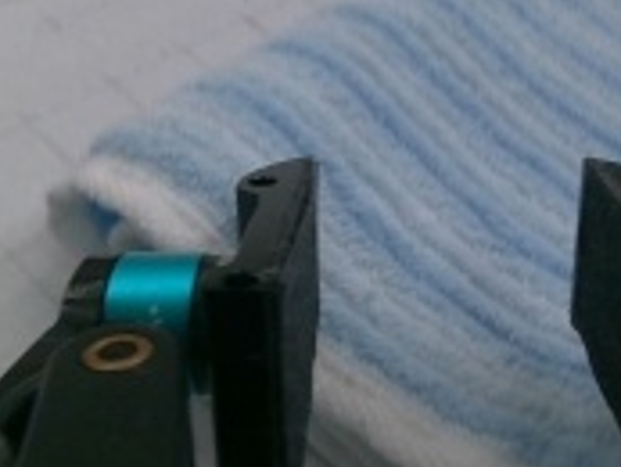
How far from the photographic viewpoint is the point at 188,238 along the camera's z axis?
4.63 inches

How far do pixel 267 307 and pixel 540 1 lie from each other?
6.48 inches

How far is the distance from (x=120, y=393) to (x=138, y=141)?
7.5 centimetres

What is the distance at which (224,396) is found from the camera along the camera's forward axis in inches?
2.96

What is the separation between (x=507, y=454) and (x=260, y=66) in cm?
10.0

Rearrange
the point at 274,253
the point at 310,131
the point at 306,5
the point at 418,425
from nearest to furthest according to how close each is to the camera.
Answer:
the point at 274,253, the point at 418,425, the point at 310,131, the point at 306,5

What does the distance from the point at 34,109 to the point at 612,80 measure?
5.42 inches

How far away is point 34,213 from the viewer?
141mm

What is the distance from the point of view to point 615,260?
8.9 centimetres

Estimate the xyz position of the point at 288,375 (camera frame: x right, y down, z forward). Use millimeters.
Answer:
(-2, 14, 77)

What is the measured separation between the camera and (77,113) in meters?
0.16

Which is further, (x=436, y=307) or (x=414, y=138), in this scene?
(x=414, y=138)

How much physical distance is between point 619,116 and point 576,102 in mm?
11

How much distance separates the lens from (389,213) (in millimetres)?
150

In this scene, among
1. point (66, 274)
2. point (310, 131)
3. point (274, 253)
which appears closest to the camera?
point (274, 253)

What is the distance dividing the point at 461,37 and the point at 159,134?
0.09 meters

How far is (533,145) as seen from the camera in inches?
6.84

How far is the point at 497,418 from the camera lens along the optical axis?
0.11 m

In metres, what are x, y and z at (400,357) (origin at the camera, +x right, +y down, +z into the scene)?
(0.014, 0.019, 0.121)

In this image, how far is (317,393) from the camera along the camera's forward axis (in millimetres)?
107

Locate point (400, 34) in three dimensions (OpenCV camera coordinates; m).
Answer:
(0.022, -0.048, 0.185)

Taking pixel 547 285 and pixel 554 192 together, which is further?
pixel 554 192

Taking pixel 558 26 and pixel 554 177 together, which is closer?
pixel 554 177
